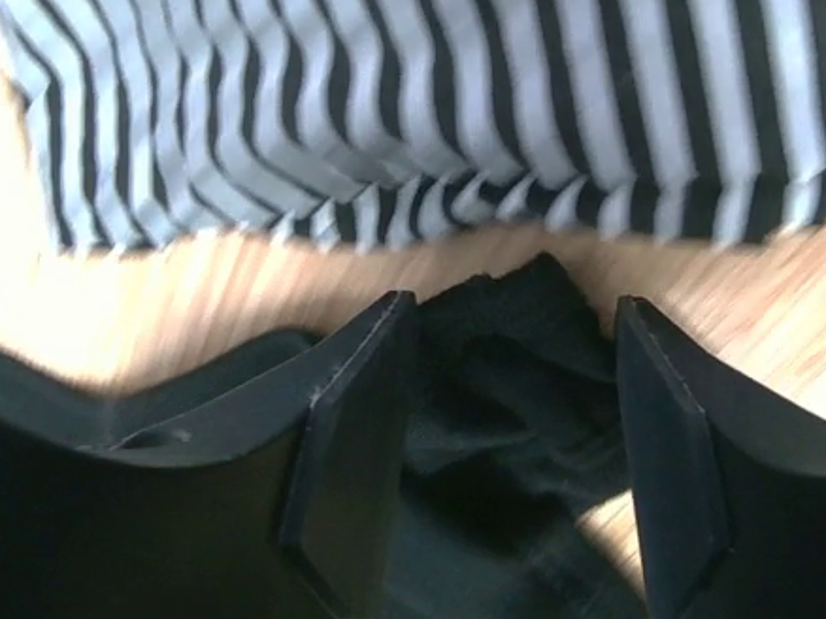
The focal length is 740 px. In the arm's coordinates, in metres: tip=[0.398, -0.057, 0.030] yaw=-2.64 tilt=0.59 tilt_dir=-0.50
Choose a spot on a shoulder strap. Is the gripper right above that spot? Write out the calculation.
Shoulder strap: at (495, 342)
Going straight down, the gripper lands at: (525, 296)
Offset right in the picture ~ -0.007 m
Offset up in the picture ~ -0.012 m
Picture right, in the arm's axes = (cos(yaw), sin(yaw)) = (cos(-2.64), sin(-2.64)) = (-0.877, -0.481)
Picture up, in the arm's axes = (-sin(yaw), cos(yaw)) = (0.481, -0.877)
Move = offset right * picture right + offset up * picture up = -0.007 * (-0.877, -0.481) + (-0.012) * (0.481, -0.877) = (0.000, 0.014) m
New position = tip + move = (0.398, -0.057) + (0.000, 0.014) = (0.398, -0.043) m
Distance to move = sqrt(0.000**2 + 0.014**2) = 0.014 m
Lined up (within 0.02 m)? 0.014 < 0.02, so yes
